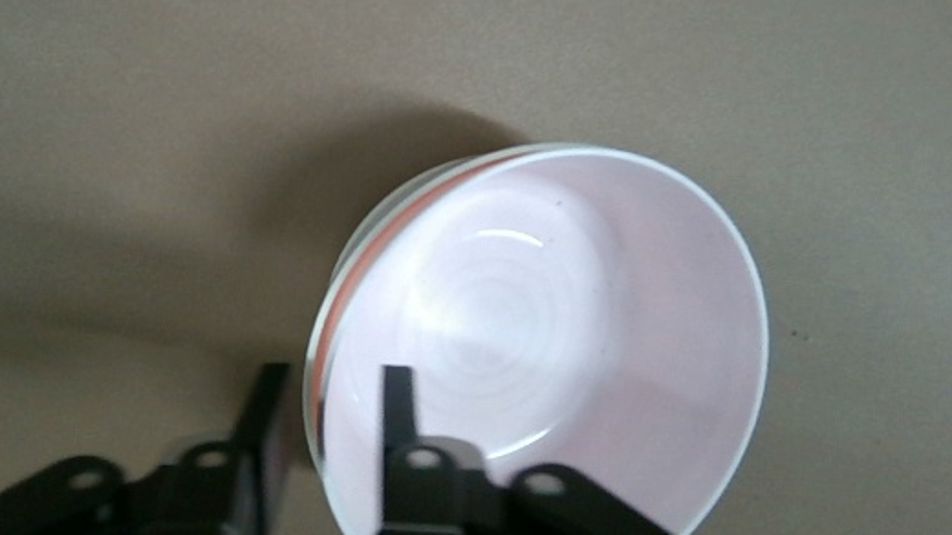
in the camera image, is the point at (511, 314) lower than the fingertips no
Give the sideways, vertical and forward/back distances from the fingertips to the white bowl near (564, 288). right 6.3 cm, then up 2.4 cm, then forward 4.2 cm
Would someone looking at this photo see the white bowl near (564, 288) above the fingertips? yes
